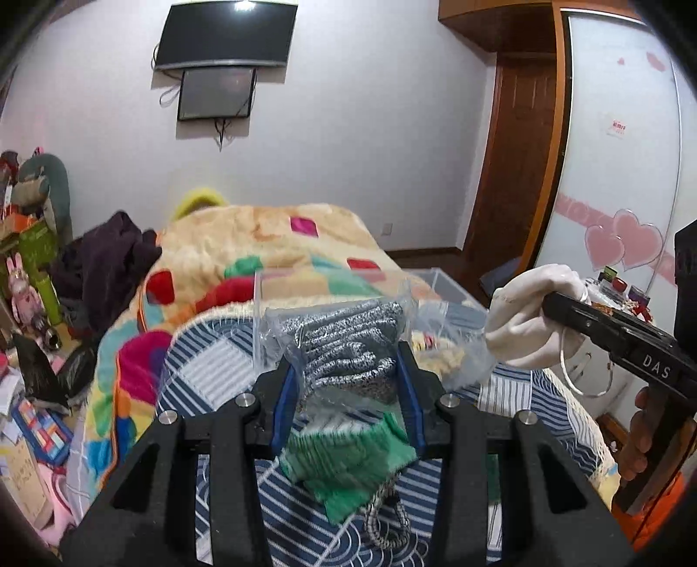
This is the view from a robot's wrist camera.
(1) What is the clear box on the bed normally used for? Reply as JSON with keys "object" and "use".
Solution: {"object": "clear plastic box", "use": "storing things"}
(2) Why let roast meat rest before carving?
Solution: Resting helps the meat keep more of its juices when it is cut.
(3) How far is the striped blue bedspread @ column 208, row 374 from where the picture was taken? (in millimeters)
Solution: 237 millimetres.
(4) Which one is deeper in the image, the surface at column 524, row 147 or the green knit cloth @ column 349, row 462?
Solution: The surface at column 524, row 147.
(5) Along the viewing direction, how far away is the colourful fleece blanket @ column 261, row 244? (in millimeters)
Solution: 666 millimetres.
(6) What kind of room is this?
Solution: A cluttered bedroom
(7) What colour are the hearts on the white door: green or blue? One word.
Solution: Pink
